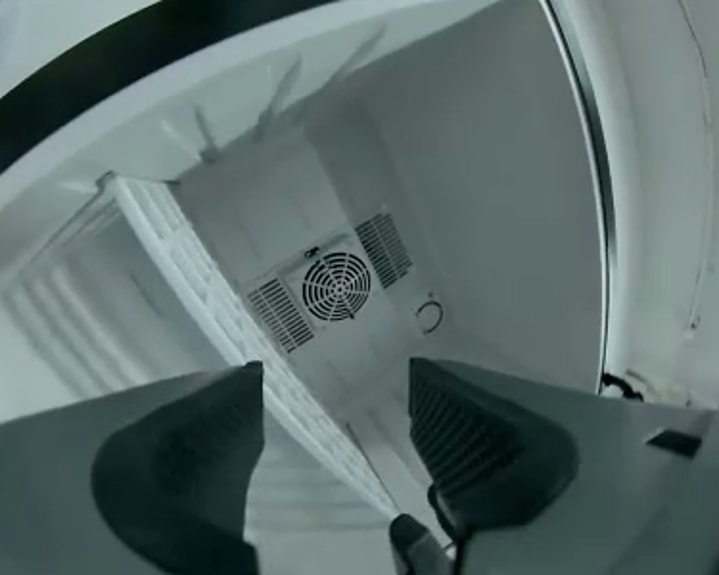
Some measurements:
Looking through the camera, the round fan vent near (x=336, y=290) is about 33.4cm away.
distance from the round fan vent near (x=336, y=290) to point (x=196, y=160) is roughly 20.9cm
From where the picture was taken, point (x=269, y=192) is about 27.3cm away.
